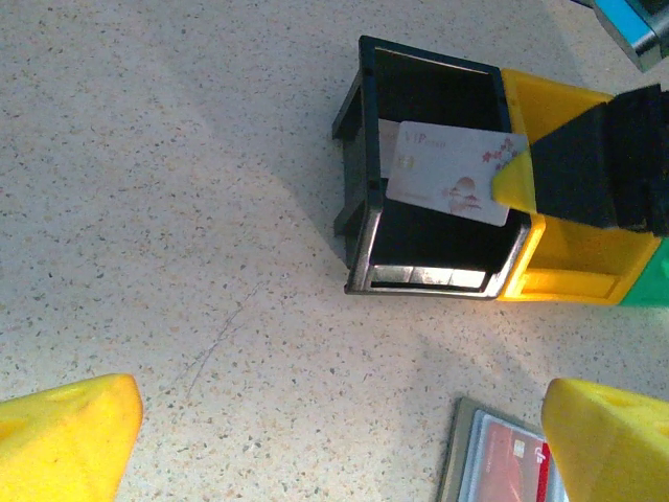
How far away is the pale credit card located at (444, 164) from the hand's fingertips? 21.2 centimetres
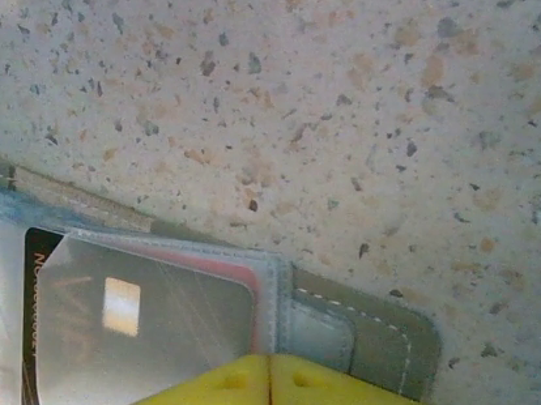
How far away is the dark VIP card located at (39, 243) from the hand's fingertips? 6.6 centimetres
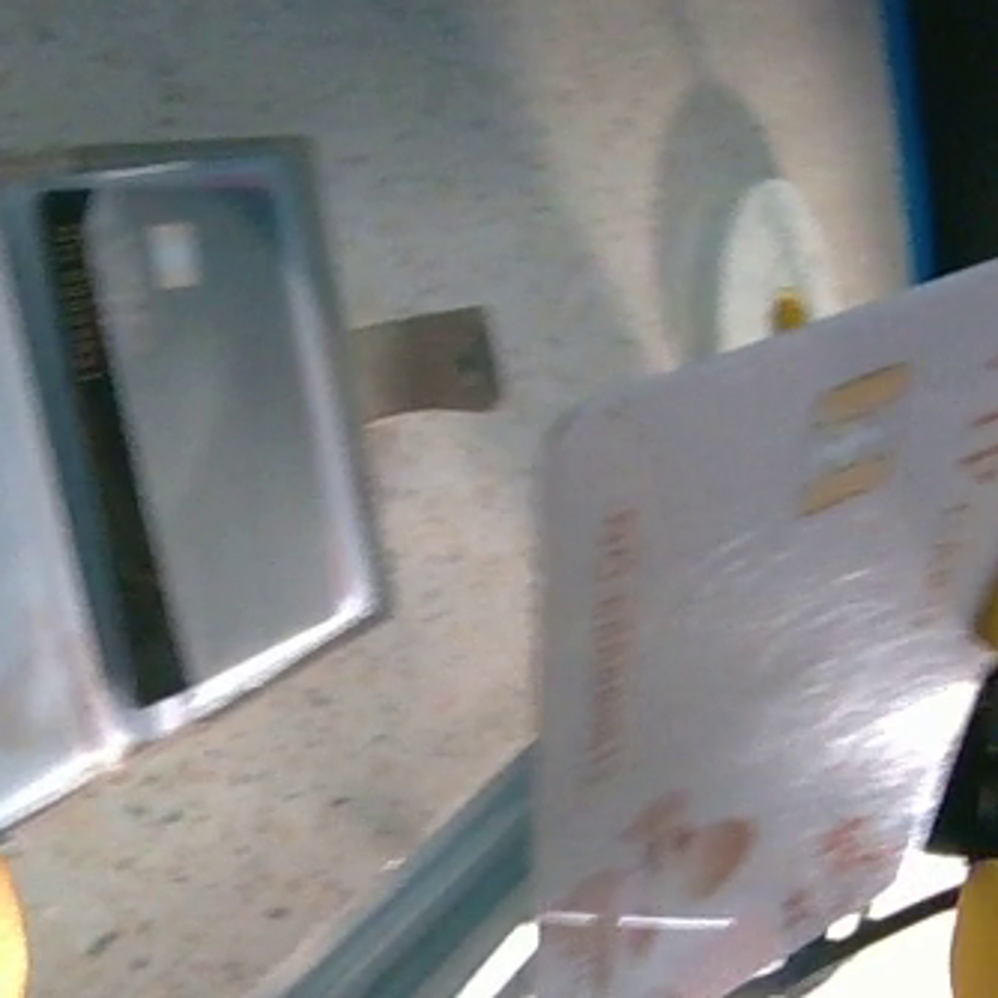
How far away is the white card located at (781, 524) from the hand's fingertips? 4.0 centimetres
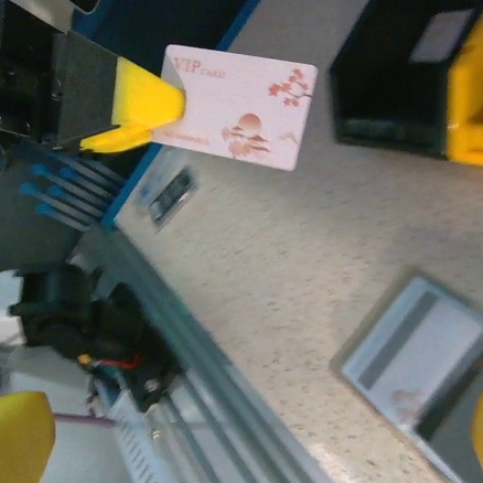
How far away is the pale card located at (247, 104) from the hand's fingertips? 17.5 centimetres
